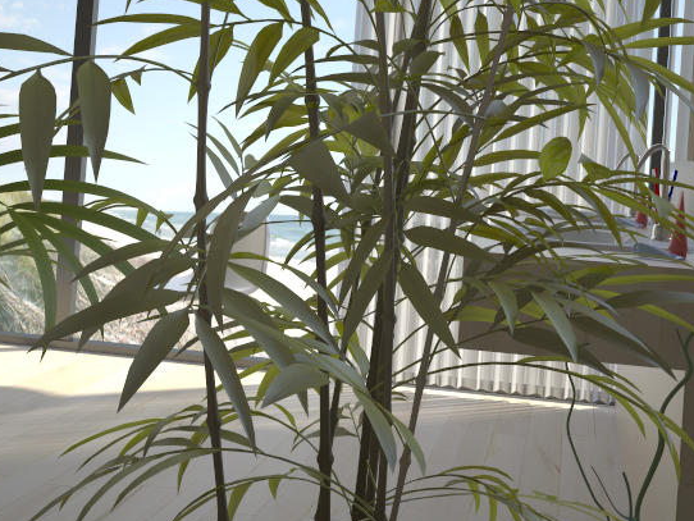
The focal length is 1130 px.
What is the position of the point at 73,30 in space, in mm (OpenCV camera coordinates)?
(-3519, -2963, 14490)

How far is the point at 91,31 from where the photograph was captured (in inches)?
192

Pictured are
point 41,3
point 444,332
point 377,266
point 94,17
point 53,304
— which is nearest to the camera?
point 444,332

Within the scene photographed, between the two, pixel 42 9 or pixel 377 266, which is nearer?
pixel 377 266

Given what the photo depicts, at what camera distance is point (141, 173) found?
49.0 feet

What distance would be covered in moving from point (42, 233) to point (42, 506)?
2.15 meters

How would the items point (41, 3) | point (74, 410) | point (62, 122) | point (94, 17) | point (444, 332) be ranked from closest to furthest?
1. point (444, 332)
2. point (62, 122)
3. point (74, 410)
4. point (94, 17)
5. point (41, 3)

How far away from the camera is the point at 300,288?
1528 cm

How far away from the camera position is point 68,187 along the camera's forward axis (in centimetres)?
99

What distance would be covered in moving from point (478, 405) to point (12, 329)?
37.0ft

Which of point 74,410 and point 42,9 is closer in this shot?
point 74,410

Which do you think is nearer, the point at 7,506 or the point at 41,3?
the point at 7,506

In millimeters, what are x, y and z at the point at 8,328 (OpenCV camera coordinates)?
(-4257, 831, 14644)

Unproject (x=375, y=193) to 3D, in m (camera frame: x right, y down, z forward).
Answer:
(0.03, -0.06, 1.06)

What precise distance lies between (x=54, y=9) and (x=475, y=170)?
36.4ft

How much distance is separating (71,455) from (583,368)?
2.03 metres

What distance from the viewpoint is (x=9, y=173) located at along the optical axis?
1441cm

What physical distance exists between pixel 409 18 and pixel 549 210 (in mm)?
1086

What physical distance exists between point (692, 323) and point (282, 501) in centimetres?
147

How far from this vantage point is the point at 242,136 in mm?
15073

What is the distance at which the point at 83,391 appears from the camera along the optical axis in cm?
425

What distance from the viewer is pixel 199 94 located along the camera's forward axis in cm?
89

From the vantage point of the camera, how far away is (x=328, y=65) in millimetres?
14994
